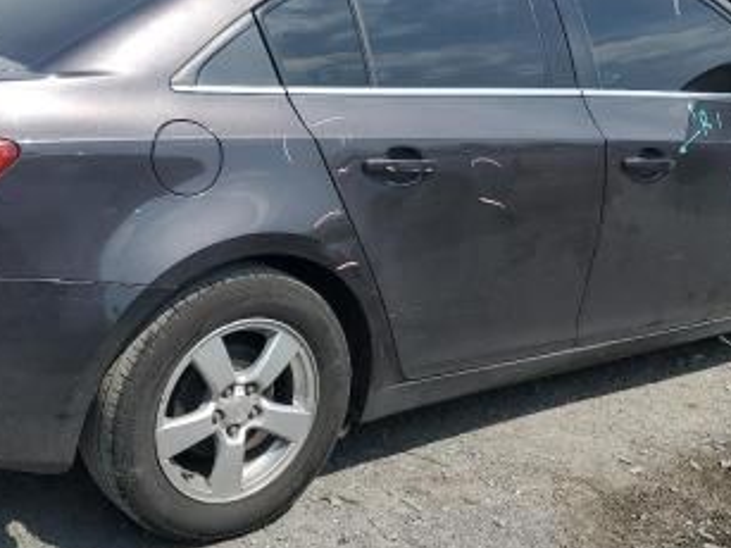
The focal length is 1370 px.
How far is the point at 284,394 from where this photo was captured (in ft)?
11.6

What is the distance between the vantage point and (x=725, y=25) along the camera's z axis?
4652 millimetres

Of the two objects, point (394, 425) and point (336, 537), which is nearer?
point (336, 537)

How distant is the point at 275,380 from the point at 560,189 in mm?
1068

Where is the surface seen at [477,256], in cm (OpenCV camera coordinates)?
(31, -5, 382)

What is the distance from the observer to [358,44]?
364 cm

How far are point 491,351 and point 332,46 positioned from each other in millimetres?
1015

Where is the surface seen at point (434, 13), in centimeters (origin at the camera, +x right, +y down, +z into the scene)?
(19, -73, 383)

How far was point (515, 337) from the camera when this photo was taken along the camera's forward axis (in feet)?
13.2

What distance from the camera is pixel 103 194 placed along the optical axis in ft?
10.2

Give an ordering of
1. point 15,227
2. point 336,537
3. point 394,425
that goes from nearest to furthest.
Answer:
point 15,227 → point 336,537 → point 394,425

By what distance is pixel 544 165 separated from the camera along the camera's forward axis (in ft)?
12.8

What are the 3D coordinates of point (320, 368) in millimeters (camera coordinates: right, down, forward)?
(-117, 242, 3534)

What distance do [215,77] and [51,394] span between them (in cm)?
87

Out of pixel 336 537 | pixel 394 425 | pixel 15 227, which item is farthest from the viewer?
pixel 394 425

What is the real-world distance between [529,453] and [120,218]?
1.66 meters

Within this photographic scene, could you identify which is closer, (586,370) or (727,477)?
(727,477)

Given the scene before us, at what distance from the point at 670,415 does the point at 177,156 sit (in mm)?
2172

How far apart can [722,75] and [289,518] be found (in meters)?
2.11

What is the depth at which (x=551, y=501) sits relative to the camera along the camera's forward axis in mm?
3911

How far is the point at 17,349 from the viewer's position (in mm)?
3058

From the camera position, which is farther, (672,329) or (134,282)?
(672,329)

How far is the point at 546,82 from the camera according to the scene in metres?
4.02
